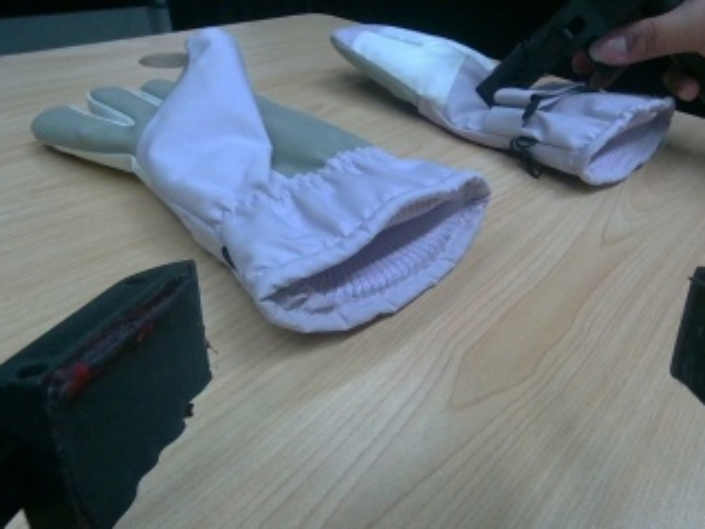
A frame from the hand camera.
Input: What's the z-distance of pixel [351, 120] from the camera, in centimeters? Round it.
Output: About 34 cm
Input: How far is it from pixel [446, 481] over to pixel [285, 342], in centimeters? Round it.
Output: About 7 cm
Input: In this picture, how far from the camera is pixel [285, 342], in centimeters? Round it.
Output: About 17 cm
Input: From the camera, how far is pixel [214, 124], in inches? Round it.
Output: About 9 in
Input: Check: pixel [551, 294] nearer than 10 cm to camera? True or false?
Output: False
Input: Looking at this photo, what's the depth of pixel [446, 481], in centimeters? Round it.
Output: About 13 cm
